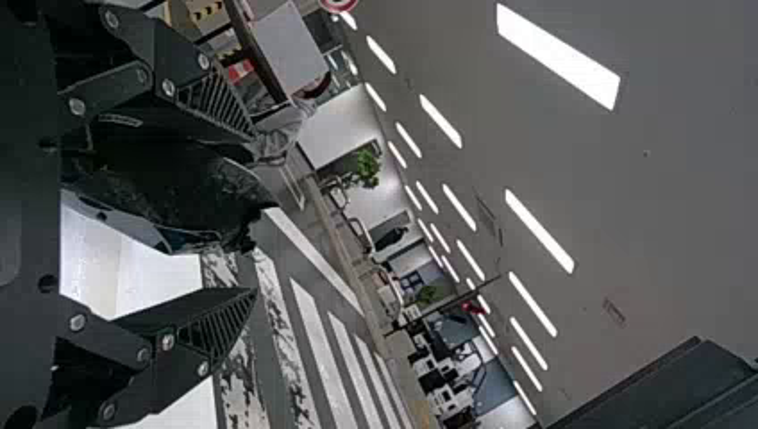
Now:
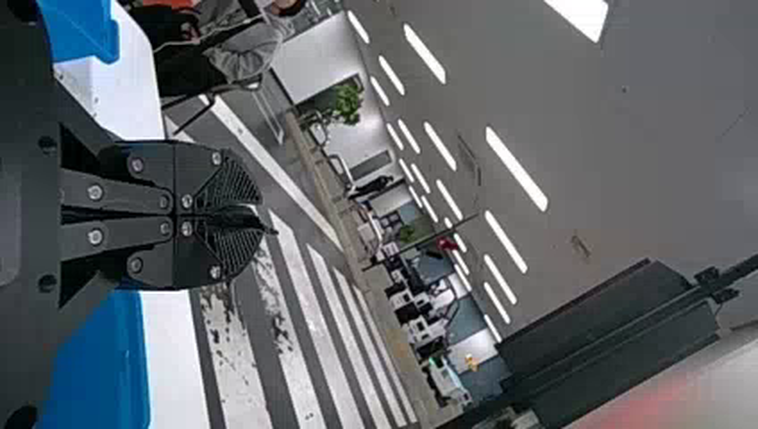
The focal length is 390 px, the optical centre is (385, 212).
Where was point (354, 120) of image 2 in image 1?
[373, 183]
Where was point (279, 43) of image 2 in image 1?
[304, 121]
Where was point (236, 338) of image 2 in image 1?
[256, 423]
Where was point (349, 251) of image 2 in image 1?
[370, 316]
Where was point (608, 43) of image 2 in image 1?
[622, 109]
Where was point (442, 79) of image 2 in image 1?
[458, 144]
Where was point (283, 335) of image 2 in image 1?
[303, 414]
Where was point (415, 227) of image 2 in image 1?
[436, 287]
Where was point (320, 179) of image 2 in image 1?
[341, 243]
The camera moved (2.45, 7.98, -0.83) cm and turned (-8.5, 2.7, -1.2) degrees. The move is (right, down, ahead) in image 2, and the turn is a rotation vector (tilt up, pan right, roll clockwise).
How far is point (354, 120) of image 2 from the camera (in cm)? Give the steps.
In image 1: (373, 183)
Lens distortion: small
Corrected for the turn = (373, 183) rotated by (8.5, -2.7, 1.2) degrees = (355, 123)
Shift in y = 123 - 120 = 3 px, too small to triangulate
Estimated depth ≈ 694.2 cm
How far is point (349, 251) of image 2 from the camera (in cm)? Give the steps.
In image 1: (370, 316)
Lens distortion: small
Corrected for the turn = (370, 316) rotated by (8.5, -2.7, 1.2) degrees = (351, 256)
Shift in y = 256 - 251 = 5 px, too small to triangulate
Estimated depth ≈ 709.2 cm
